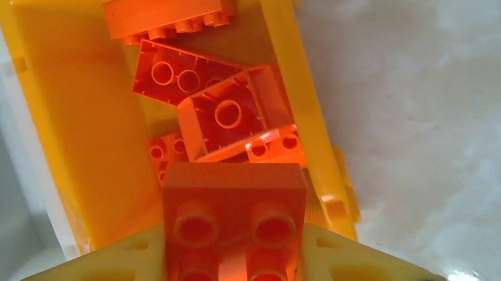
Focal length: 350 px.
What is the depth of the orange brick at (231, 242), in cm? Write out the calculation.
Physical size: about 3.1 cm
Edges: (165, 242), (300, 242)
Size in pixels = 300 - 165 = 135 px
Depth = focal length * physical size / size in pixels = 350 * 3.1 / 135 = 8.0 cm
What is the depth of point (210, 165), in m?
0.085
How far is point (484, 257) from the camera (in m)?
0.192
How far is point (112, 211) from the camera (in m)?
0.177
